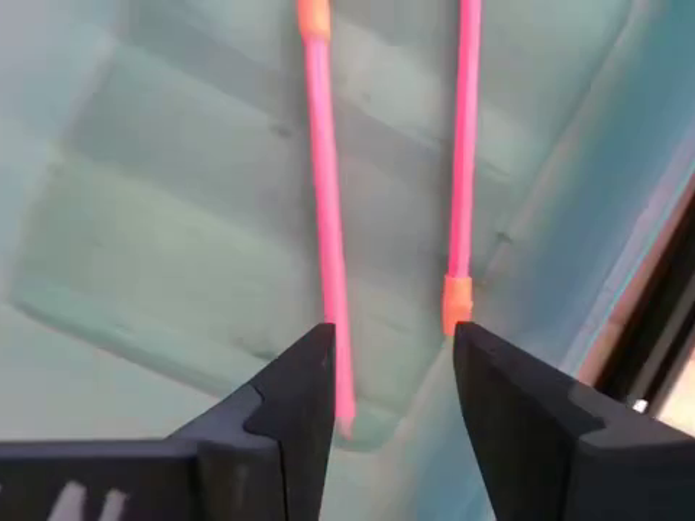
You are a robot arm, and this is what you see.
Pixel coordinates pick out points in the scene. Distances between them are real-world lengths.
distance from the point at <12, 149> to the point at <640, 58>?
About 24.9 centimetres apart.

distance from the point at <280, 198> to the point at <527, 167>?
About 10.4 centimetres apart.

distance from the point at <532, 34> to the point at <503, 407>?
About 16.7 centimetres apart.

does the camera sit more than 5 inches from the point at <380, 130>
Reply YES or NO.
YES

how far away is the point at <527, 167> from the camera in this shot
Roughly 19.7 centimetres.

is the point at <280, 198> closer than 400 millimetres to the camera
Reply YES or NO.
YES

